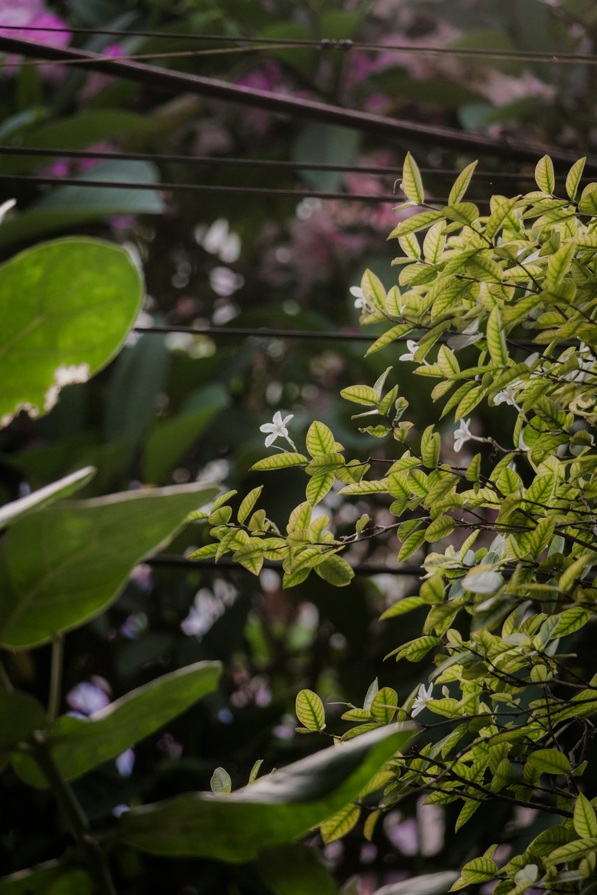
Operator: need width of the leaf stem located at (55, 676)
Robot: Something like 5 millimetres.
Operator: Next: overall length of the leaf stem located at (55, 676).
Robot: 42 millimetres.
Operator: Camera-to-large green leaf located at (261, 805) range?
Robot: I'd say 576 millimetres.
